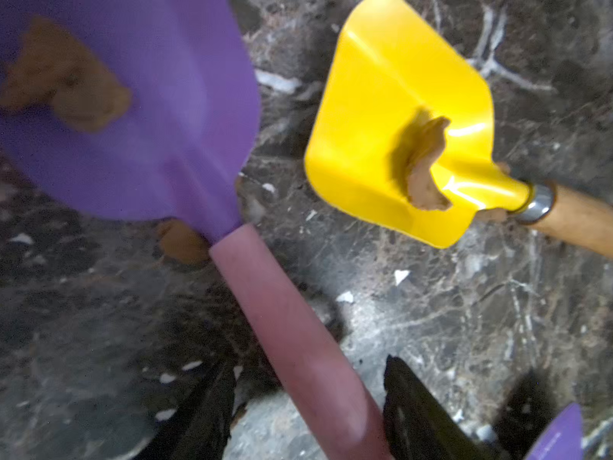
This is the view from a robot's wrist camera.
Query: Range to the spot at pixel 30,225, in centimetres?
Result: 8.2
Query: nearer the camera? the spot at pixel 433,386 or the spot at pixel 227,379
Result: spot at pixel 227,379
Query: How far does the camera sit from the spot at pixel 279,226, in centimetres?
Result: 10.3
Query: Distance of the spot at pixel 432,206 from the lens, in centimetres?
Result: 10.3
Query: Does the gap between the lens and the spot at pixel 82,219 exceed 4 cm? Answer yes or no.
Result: yes
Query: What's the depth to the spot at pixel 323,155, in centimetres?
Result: 8.9
